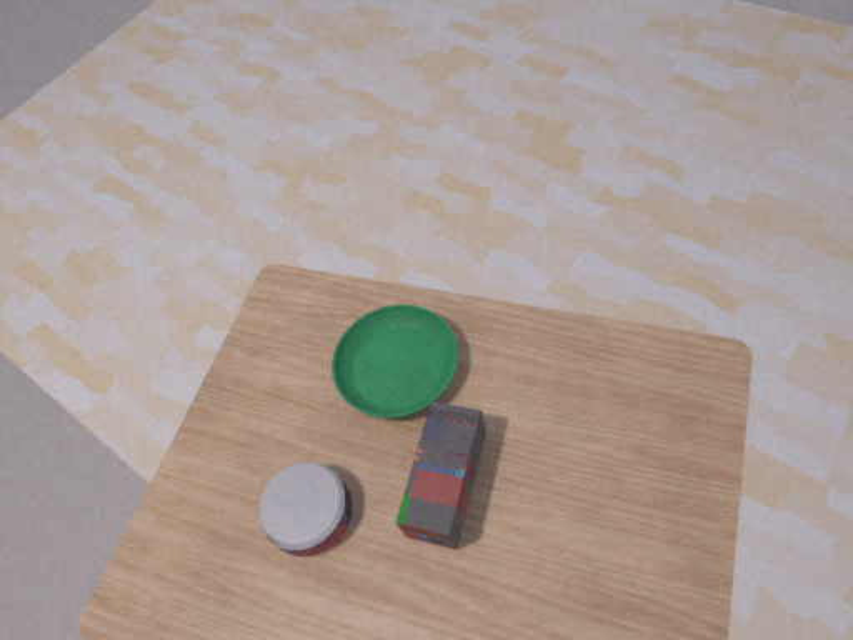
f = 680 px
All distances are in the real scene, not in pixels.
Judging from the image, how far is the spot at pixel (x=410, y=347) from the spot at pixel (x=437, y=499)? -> roughly 19.2 cm
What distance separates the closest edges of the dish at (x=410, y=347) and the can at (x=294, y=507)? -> roughly 6.3 cm
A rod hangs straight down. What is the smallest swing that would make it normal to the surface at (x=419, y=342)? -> roughly 0 deg
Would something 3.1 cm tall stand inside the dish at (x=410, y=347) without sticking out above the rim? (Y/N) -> N
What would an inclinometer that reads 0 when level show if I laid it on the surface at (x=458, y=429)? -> roughly 0 deg
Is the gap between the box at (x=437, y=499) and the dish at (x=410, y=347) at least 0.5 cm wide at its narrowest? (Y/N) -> Y
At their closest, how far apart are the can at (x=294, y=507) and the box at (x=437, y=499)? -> roughly 5.6 cm
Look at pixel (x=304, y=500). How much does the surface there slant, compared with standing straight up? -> roughly 90 deg
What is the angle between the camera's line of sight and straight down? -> roughly 34 deg
